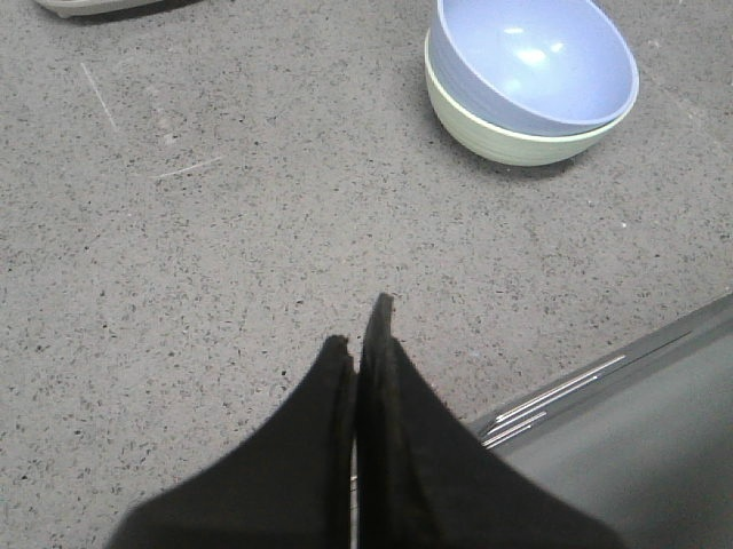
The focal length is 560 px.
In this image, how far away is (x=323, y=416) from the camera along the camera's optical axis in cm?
8.1

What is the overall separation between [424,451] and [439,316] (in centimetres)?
25.1

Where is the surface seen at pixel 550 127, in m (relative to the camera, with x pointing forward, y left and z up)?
(0.305, -0.099, 0.067)

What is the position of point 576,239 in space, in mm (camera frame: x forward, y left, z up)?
(351, -130, 7)

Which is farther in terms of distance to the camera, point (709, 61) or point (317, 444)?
point (709, 61)

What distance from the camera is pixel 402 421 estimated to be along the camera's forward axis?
7.9 centimetres

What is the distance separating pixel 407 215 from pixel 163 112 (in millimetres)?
179

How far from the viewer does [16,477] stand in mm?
265

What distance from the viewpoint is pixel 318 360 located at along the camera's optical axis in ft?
0.344

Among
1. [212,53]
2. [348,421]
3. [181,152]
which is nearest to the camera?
[348,421]

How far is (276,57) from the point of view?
414 mm

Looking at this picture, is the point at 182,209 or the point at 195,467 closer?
the point at 195,467

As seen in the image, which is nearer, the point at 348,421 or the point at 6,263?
the point at 348,421

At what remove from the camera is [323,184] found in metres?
0.360

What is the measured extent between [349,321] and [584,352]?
131 mm

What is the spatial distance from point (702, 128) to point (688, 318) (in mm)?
157

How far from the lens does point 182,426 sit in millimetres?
281

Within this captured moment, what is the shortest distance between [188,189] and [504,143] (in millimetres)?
193

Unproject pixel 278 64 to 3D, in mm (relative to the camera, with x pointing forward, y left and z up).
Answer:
(411, 64, 136)

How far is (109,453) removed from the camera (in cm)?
27.3

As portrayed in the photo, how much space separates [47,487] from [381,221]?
22.0 centimetres

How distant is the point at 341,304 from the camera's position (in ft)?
1.047

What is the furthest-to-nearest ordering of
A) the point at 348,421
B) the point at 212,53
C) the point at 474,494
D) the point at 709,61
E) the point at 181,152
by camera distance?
the point at 709,61, the point at 212,53, the point at 181,152, the point at 348,421, the point at 474,494
